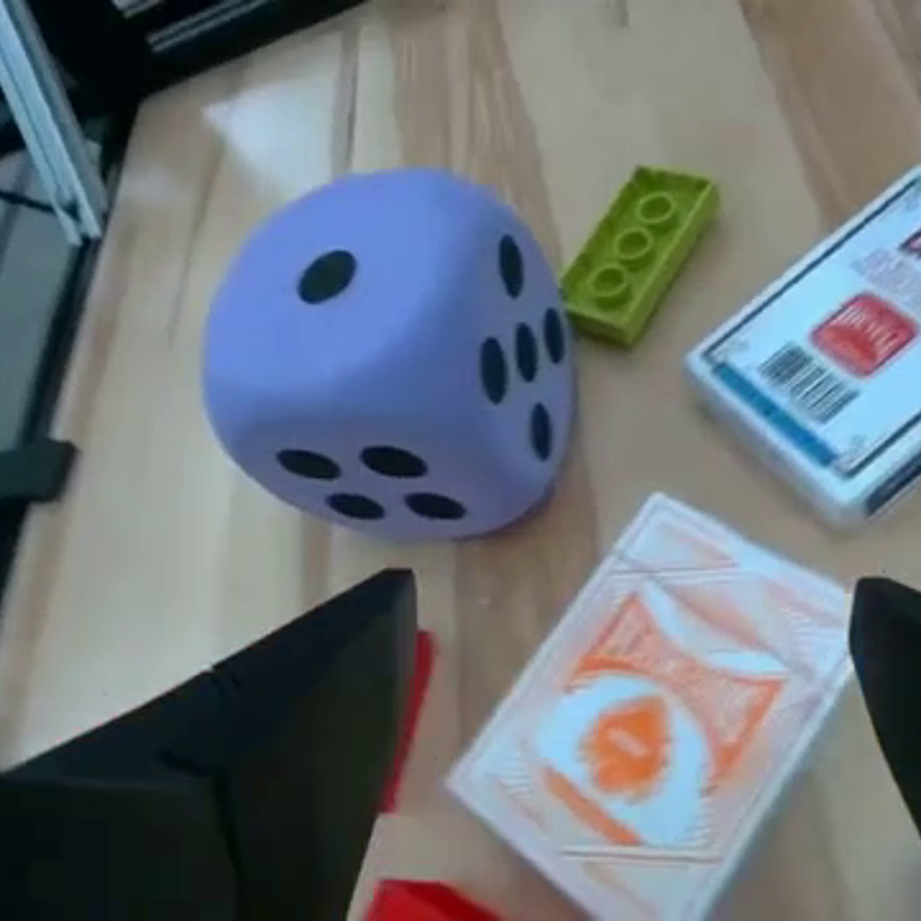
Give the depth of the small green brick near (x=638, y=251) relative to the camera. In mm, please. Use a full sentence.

The z-distance from the camera to the small green brick near (x=638, y=251) is 277 mm.

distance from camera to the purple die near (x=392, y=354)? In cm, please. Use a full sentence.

Looking through the camera, the purple die near (x=392, y=354) is about 19.4 cm away.

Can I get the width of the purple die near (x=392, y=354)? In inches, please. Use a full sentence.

Side to side, the width of the purple die near (x=392, y=354) is about 4.1 in.

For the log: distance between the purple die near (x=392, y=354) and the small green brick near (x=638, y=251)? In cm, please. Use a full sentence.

The direct distance between the purple die near (x=392, y=354) and the small green brick near (x=638, y=251) works out to 11.5 cm.

